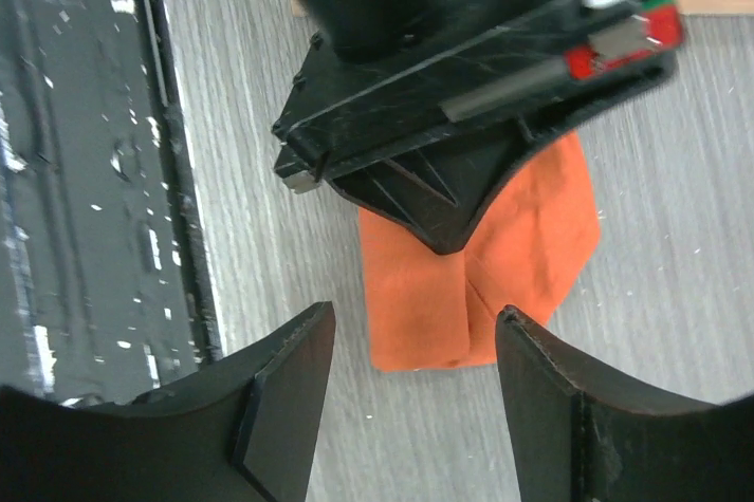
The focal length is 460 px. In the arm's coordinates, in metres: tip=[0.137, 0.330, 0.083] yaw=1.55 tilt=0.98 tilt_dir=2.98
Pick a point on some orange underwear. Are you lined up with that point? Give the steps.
Orange underwear: at (528, 238)
Going straight down, the gripper lands at: (391, 312)
Offset right in the picture ≈ 0.069 m
Offset up in the picture ≈ 0.035 m
Picture right, in the arm's axes = (cos(yaw), sin(yaw)) = (cos(1.55), sin(1.55)) = (0.021, 1.000)
Picture up, in the arm's axes = (-sin(yaw), cos(yaw)) = (-1.000, 0.021)
Move = offset right · picture right + offset up · picture up = 0.069 · (0.021, 1.000) + 0.035 · (-1.000, 0.021) = (-0.034, 0.070) m
Target = tip + move = (0.137, 0.330) + (-0.034, 0.070) = (0.103, 0.400) m
Length of the move = √((-0.034)² + 0.070²) = 0.078 m
Lined up (within 0.02 m)? 0.078 ≥ 0.02, so no
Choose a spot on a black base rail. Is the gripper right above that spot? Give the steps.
Black base rail: at (78, 202)
Going straight down, the gripper lands at: (391, 312)
Offset right in the picture ≈ -0.131 m
Offset up in the picture ≈ 0.046 m
Picture right, in the arm's axes = (cos(yaw), sin(yaw)) = (cos(1.55), sin(1.55)) = (0.021, 1.000)
Picture up, in the arm's axes = (-sin(yaw), cos(yaw)) = (-1.000, 0.021)
Move = offset right · picture right + offset up · picture up = -0.131 · (0.021, 1.000) + 0.046 · (-1.000, 0.021) = (-0.049, -0.130) m
Target = tip + move = (0.137, 0.330) + (-0.049, -0.130) = (0.088, 0.200) m
Length of the move = √((-0.049)² + (-0.130)²) = 0.139 m
Lined up (within 0.02 m)? 0.139 ≥ 0.02, so no
